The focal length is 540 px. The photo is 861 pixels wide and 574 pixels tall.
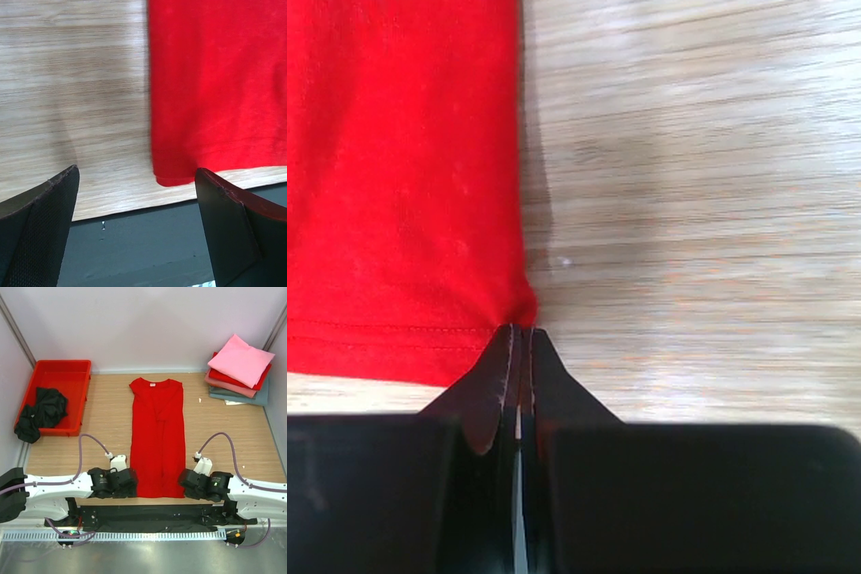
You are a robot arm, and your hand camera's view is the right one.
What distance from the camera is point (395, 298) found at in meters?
0.16

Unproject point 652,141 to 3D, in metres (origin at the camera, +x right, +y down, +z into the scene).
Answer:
(0.018, -0.034, 0.126)

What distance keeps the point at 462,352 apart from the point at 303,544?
0.13m

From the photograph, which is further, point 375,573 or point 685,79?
point 685,79

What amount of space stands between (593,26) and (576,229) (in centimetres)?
4.8

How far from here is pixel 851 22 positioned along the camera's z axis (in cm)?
10.9

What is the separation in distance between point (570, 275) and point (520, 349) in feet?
0.10

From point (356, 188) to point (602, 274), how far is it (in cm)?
7.2

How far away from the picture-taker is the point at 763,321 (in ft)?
0.46

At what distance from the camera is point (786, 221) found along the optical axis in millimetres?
129

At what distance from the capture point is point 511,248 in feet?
0.47

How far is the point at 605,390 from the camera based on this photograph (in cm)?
16.1

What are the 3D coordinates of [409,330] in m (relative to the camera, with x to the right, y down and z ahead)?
(-0.051, 0.013, 0.162)

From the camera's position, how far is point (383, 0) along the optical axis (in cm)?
12.0

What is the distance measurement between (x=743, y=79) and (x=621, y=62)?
0.03 metres

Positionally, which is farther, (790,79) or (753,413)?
(753,413)

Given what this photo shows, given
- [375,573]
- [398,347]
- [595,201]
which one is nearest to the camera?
[375,573]

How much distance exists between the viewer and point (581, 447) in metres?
0.03

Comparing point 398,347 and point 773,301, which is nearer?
point 773,301

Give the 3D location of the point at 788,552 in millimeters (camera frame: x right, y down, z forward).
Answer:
(12, 15, 31)

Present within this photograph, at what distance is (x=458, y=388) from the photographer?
97 mm

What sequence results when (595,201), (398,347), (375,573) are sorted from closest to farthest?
(375,573)
(595,201)
(398,347)

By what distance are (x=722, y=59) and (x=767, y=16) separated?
0.037 ft
